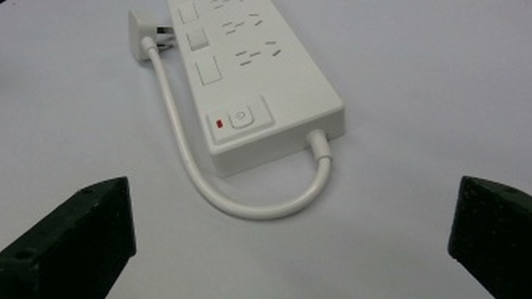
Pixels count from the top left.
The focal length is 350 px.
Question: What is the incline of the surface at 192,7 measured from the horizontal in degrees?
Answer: 4°

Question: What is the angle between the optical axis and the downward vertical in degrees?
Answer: 40°

